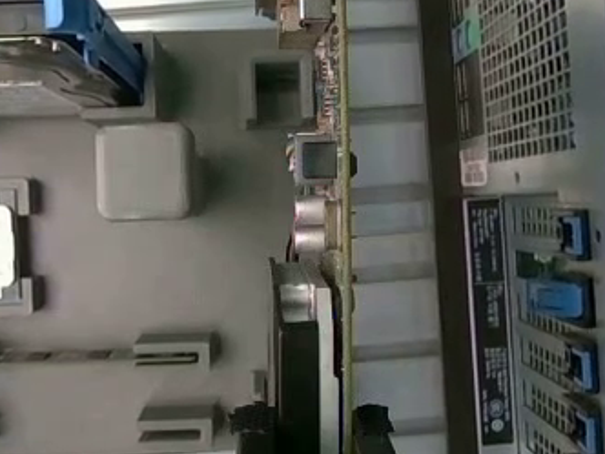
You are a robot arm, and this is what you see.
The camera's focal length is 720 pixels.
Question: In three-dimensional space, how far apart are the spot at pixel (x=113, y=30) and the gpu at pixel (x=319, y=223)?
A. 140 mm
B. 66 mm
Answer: A.

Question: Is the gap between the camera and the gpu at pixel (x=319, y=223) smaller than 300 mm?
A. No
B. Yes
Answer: B.

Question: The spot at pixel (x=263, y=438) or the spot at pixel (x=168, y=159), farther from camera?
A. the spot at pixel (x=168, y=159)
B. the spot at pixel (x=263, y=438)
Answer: A.

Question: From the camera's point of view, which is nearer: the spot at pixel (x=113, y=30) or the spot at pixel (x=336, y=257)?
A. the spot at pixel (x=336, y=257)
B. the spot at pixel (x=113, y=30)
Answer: A.

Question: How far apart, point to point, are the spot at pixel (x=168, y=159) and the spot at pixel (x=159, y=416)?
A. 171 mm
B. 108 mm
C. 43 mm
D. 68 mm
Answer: A.

